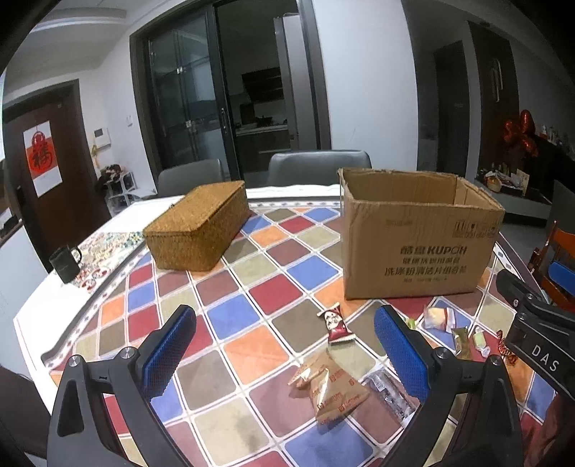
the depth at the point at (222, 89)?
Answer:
The depth is 127 cm.
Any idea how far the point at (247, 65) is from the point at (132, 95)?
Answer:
220 cm
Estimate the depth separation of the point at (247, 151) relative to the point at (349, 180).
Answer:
It's 301 cm deeper.
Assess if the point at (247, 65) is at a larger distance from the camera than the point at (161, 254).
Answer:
yes
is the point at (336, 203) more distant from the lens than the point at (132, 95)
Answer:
no
